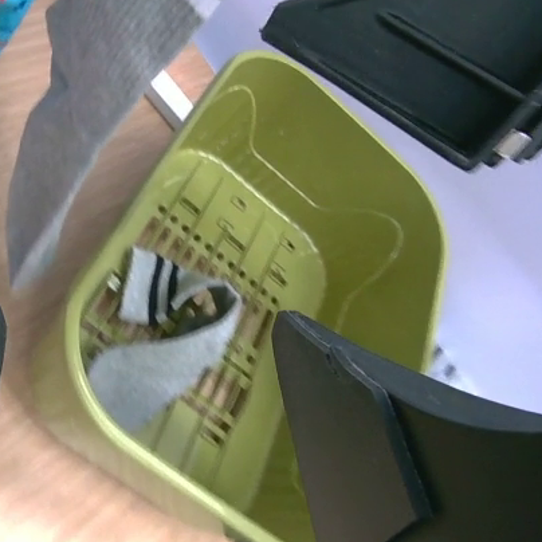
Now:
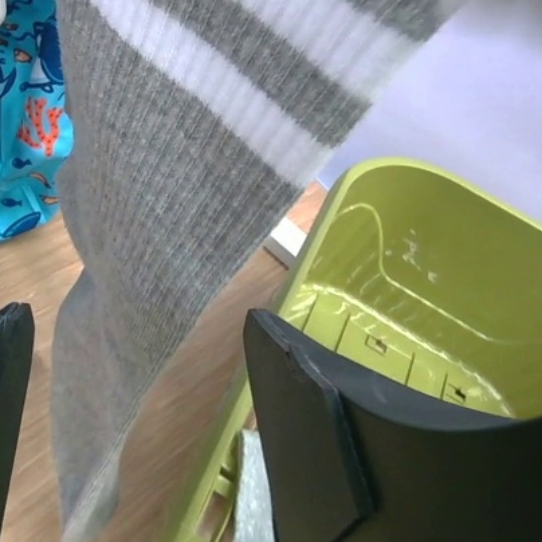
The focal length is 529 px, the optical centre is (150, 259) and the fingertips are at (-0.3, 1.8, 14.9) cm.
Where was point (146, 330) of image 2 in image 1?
[110, 105]
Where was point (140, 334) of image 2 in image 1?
[105, 108]
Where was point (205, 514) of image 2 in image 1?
[101, 301]
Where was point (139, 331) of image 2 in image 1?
[104, 106]
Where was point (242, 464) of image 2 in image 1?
[129, 269]
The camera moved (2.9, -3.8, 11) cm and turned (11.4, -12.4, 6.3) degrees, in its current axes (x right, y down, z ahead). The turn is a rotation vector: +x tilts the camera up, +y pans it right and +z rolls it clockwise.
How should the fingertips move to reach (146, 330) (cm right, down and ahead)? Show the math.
In image 1: (110, 105)
Lens distortion: small
Without the rotation = (110, 105) rotated by (-11.4, 12.4, -6.3) degrees = (214, 213)
Parallax in y = 213 - 330 = -117 px
Pixels from centre = 213 - 259 = -46 px
Depth = (focal length * move down - pixels from centre * move ahead) / parallax = (529 * (-3.8) - (-46) * 11) / (-117) = (-2010.2 - (-506)) / (-117) = -1504.2 / (-117) = 12.9 cm
Right of the camera = (x - centre x) * depth / focal length = (146 - 150) * 12.9 / 529 = -0.1 cm
Down from the camera = (y - centre y) * depth / focal length = (330 - 259) * 12.9 / 529 = 1.7 cm
From the fingertips = (right, down, depth) - fingertips = (-0.1, 1.7, 12.9) - (-0.3, 1.8, 14.9) = (0.2, -0.1, -2.0) cm
Between the fingers? maybe
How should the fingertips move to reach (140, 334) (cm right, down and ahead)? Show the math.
In image 1: (105, 108)
Lens distortion: small
Without the rotation = (105, 108) rotated by (-11.4, 12.4, -6.3) degrees = (210, 216)
Parallax in y = 216 - 334 = -118 px
Pixels from centre = 216 - 259 = -43 px
Depth = (focal length * move down - pixels from centre * move ahead) / parallax = (529 * (-3.8) - (-43) * 11) / (-118) = (-2010.2 - (-473)) / (-118) = -1537.2 / (-118) = 13.0 cm
Right of the camera = (x - centre x) * depth / focal length = (140 - 150) * 13.0 / 529 = -0.2 cm
Down from the camera = (y - centre y) * depth / focal length = (334 - 259) * 13.0 / 529 = 1.8 cm
From the fingertips = (right, down, depth) - fingertips = (-0.2, 1.8, 13.0) - (-0.3, 1.8, 14.9) = (0.1, 0.0, -1.9) cm
Between the fingers? maybe
